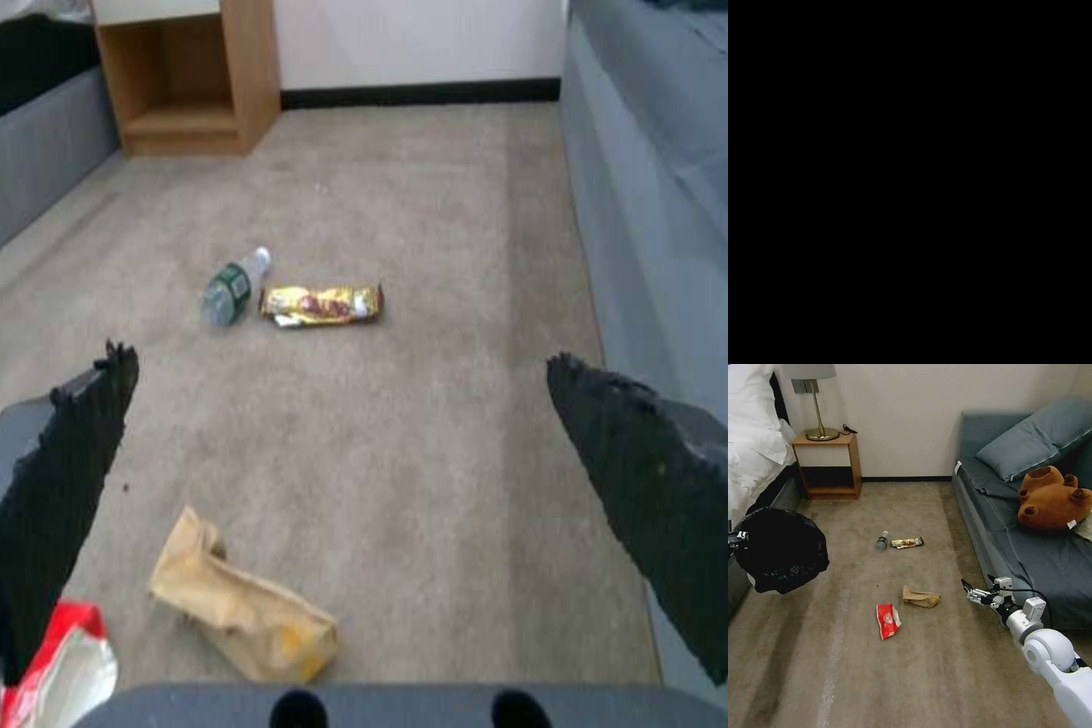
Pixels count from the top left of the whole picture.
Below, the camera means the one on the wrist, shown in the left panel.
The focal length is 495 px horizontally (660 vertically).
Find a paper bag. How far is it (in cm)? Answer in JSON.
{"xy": [245, 609], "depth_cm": 42.7}
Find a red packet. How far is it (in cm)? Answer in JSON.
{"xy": [63, 668], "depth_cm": 42.3}
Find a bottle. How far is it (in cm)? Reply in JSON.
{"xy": [233, 288], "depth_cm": 81.7}
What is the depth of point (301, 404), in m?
0.697
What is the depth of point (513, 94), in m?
1.402
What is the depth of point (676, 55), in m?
0.460
